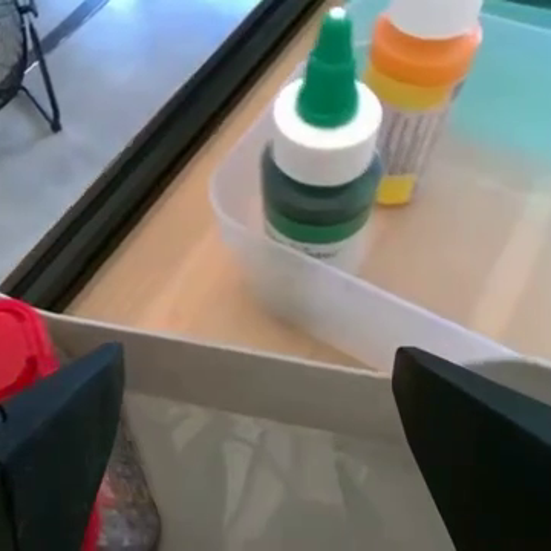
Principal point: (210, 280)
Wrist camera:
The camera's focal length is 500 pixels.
> How far is the orange bottle from the closed-fingertip point along each camera axis (x right, y down, z forward)? Report x, y, z in inches, measured from the fingertips.
(2.3, -3.7, 1.7)
